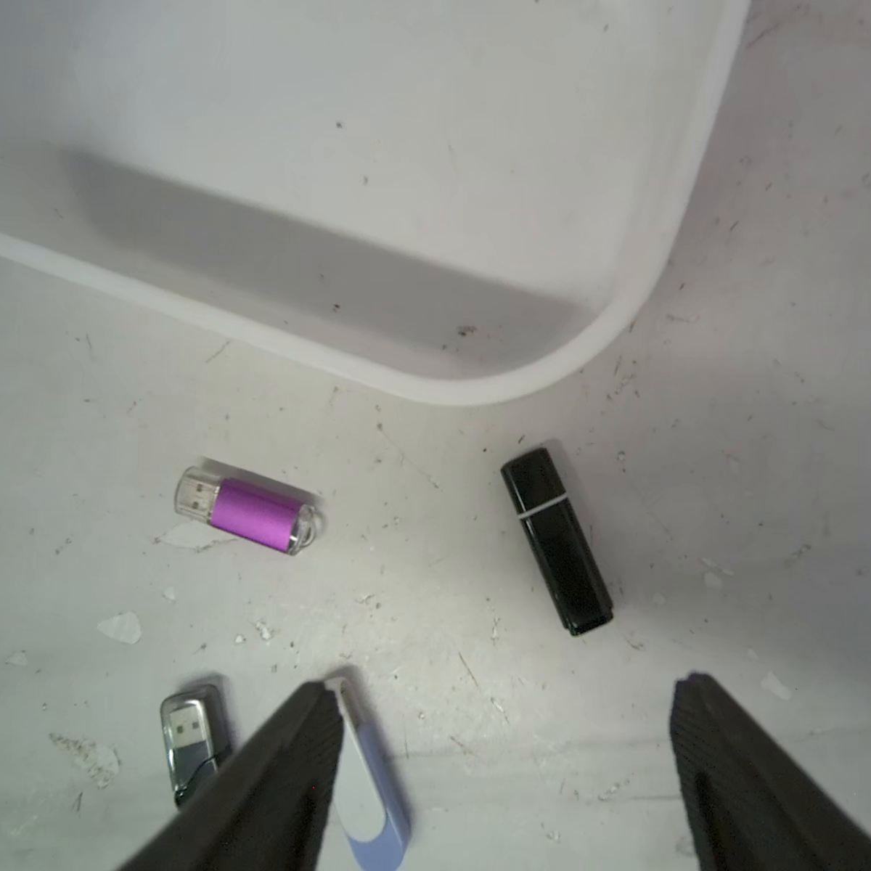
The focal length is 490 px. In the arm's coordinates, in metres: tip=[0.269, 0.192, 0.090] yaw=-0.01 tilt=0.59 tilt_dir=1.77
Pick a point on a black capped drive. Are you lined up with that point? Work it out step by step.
Black capped drive: at (557, 538)
Where the gripper would land: (532, 610)
Gap right in the picture ≈ 0.009 m
Gap up in the picture ≈ 0.024 m
Picture right, in the arm's axes = (cos(yaw), sin(yaw)) = (cos(-0.01), sin(-0.01)) = (1.000, -0.010)
Picture up, in the arm's axes = (-sin(yaw), cos(yaw)) = (0.010, 1.000)
Move = gap right * picture right + gap up * picture up = 0.009 * (1.000, -0.010) + 0.024 * (0.010, 1.000) = (0.009, 0.024) m
Target = tip + move = (0.269, 0.192) + (0.009, 0.024) = (0.278, 0.216) m
Distance to move = sqrt(0.009^2 + 0.024^2) = 0.026 m
Lined up (within 0.02 m)? 0.026 >= 0.02, so no
